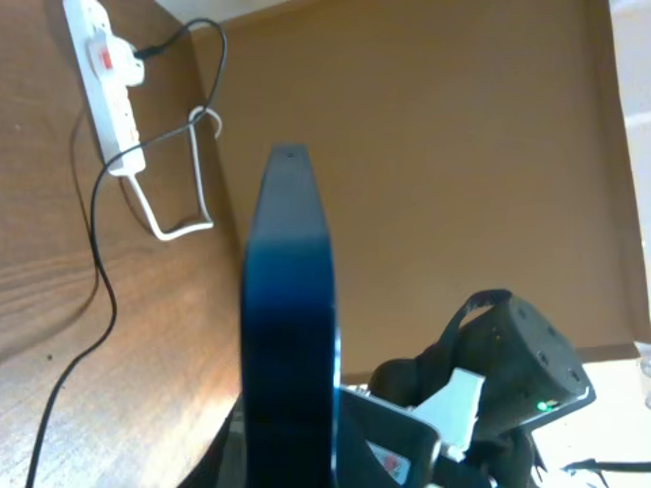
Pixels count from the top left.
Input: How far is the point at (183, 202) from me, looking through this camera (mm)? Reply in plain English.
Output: The distance between the lens and the point at (183, 202) is 713 millimetres.
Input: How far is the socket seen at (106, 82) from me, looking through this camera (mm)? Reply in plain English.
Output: The distance between the lens and the socket seen at (106, 82) is 485 millimetres.
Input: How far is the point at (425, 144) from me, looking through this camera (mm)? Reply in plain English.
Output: The distance between the lens and the point at (425, 144) is 883 millimetres.
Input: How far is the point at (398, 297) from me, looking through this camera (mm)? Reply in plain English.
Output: The distance between the lens and the point at (398, 297) is 933 millimetres.
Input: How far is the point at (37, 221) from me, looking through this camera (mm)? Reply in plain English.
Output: The distance between the lens and the point at (37, 221) is 377 millimetres.
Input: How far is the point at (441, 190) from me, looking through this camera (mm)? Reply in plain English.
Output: The distance between the lens and the point at (441, 190) is 894 millimetres.
